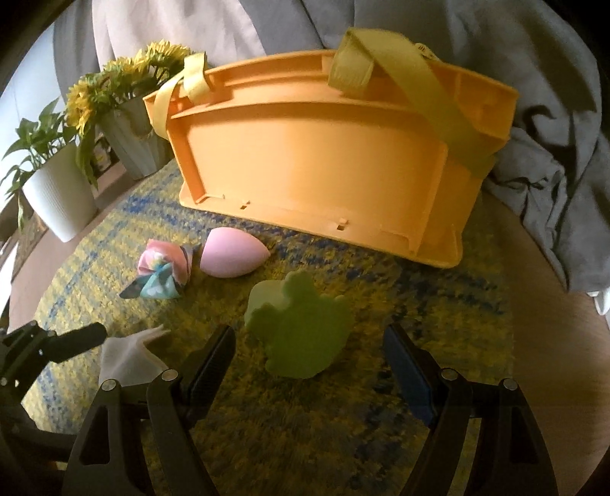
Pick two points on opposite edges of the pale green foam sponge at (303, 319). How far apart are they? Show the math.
Real span ~ 5.0 cm
Opposite edges: (259, 343), (345, 297)
Span in pixels = sqrt((345 - 259)**2 + (343 - 297)**2) = 98 px
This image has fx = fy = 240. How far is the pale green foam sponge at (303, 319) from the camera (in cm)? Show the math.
Distance = focal length * real span / span in pixels = 240 * 5.0 / 98 = 12.2 cm
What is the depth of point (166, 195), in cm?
27.4
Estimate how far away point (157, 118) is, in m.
0.14
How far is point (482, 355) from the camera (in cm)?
11.5
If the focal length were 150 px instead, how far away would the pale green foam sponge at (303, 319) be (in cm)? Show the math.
Distance = focal length * real span / span in pixels = 150 * 5.0 / 98 = 7.7 cm
